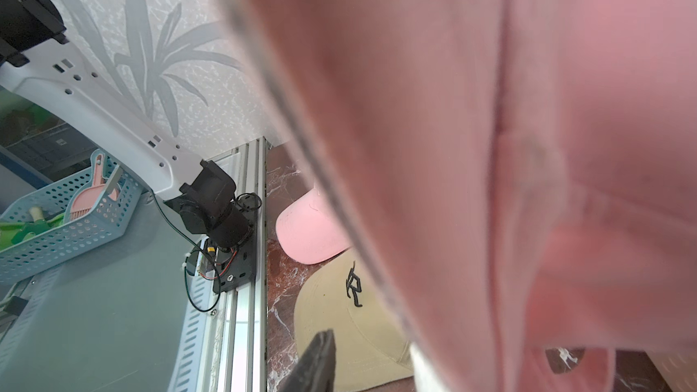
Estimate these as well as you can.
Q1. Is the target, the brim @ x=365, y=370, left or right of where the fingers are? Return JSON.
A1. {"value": "left"}

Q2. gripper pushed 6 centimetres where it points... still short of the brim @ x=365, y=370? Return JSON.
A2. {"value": true}

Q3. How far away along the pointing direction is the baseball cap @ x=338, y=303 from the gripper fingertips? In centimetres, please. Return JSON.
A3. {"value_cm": 20.2}

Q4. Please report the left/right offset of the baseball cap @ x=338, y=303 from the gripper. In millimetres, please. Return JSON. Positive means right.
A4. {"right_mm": -58}

